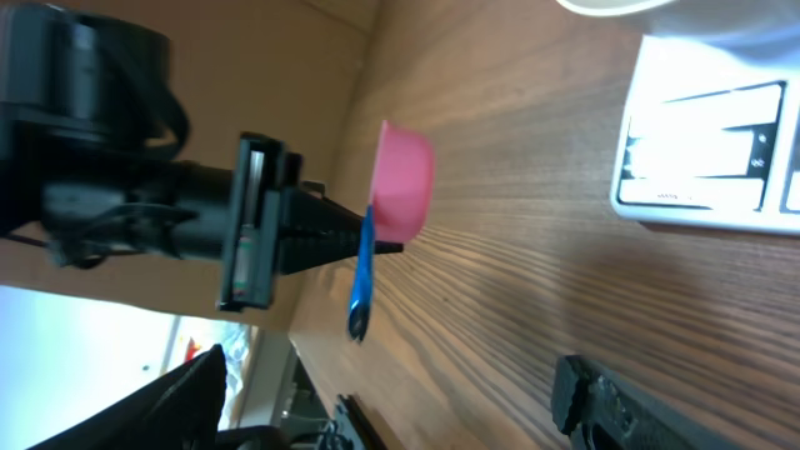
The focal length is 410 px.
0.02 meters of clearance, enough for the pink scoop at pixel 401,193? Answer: nope
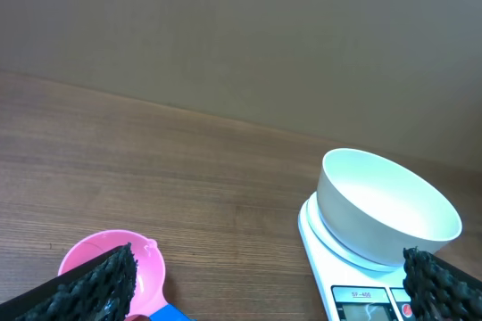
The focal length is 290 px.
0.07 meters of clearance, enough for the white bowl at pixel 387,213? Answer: nope
